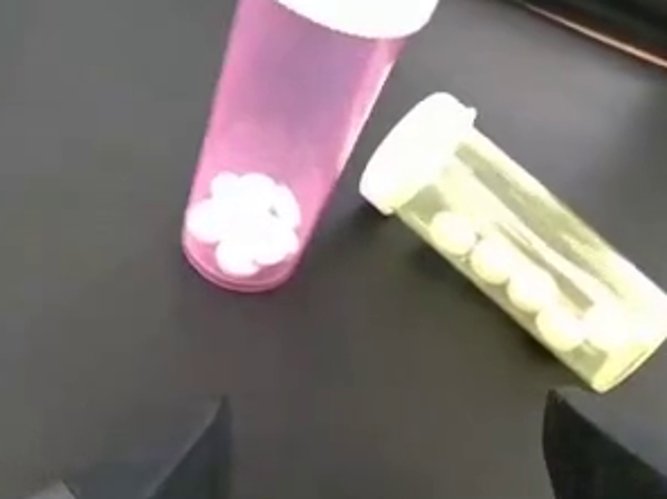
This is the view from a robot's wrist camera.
* **width (the yellow-green bottle):** 0.9 inches.
* **required jaw opening for the white cap seen at 434,129:** 0.5 inches.
* **the white cap seen at 434,129 / the yellow-green bottle larger:** The yellow-green bottle.
